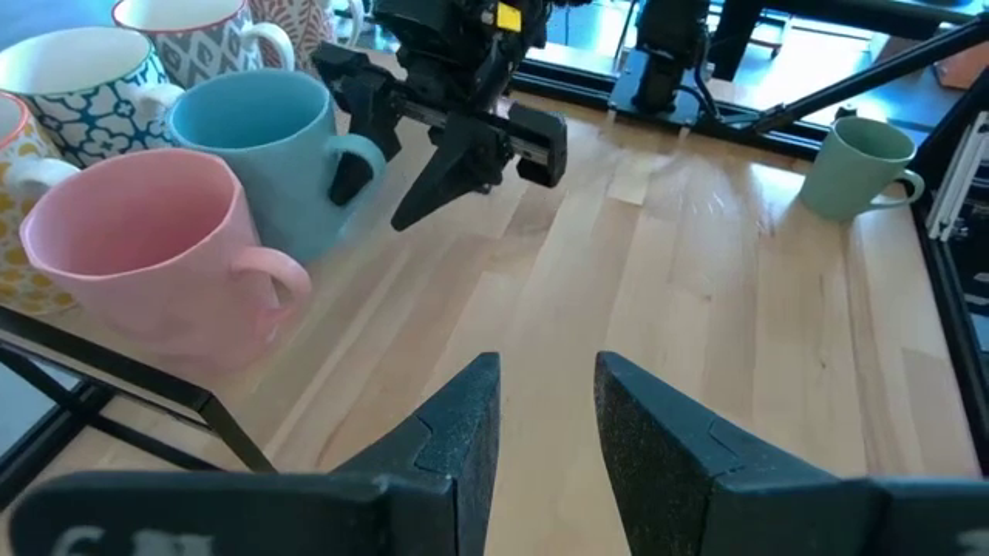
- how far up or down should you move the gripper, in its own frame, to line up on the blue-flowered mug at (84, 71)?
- up 2.9 inches
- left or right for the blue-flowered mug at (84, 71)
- left
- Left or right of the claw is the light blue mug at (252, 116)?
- left
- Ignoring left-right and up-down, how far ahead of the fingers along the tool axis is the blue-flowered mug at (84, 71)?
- 8.3 inches
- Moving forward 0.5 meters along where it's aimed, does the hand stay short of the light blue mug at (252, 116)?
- no
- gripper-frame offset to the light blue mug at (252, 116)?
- left 6.4 inches; up 1.9 inches; forward 8.9 inches
